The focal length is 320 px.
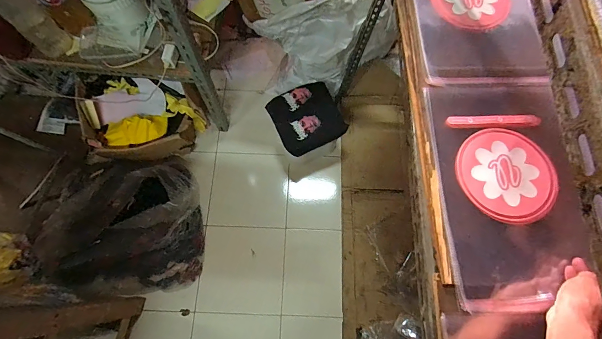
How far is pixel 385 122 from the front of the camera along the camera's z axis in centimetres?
137.6

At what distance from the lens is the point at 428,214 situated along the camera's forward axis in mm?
538

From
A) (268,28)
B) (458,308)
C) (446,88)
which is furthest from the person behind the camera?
(268,28)

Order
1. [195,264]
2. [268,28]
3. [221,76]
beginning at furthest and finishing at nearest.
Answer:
1. [221,76]
2. [195,264]
3. [268,28]

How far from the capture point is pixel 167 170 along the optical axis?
48.35 inches

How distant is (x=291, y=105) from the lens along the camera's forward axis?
1222mm

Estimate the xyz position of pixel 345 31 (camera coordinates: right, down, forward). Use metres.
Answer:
(0.143, -0.437, 1.014)

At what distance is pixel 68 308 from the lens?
0.76 metres

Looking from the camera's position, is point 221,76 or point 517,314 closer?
point 517,314

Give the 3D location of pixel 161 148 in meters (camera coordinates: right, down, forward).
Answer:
(-0.526, -0.078, 1.207)

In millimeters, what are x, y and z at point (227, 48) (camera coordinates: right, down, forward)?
(-347, -571, 1507)

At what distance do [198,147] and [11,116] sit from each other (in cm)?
87.7

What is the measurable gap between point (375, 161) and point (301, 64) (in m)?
0.50

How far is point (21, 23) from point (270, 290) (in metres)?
1.14

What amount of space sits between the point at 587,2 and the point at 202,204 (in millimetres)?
1166

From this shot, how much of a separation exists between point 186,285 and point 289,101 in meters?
0.78

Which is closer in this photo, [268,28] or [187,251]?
[268,28]

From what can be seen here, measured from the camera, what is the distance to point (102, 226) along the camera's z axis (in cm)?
115.2

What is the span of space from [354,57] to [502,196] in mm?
789

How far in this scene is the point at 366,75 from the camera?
1.36m

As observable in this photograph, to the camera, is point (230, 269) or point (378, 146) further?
point (378, 146)

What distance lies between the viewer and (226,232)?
1.21 meters

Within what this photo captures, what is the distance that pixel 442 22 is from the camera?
2.195ft
